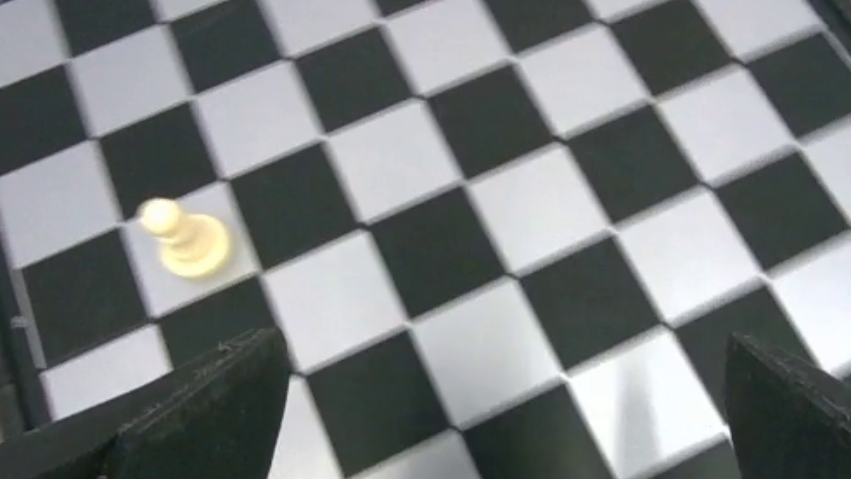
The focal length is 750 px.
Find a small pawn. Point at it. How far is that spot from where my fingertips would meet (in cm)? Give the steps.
Where the fingertips would meet: pixel (501, 353), depth: about 14.9 cm
Small pawn: pixel (194, 237), depth: about 23.0 cm
Forward = object depth - fingertip depth = 23.0 - 14.9 = 8.1 cm
Right of the fingertips: about -9.7 cm
Down from the fingertips: about -2.5 cm
Distance = sqrt(forward^2 + right^2 + down^2) = sqrt(8.1^2 + (-9.7)^2 + (-2.5)^2) = 12.9 cm
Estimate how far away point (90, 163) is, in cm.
25.1
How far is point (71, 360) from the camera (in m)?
0.23
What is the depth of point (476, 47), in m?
0.27
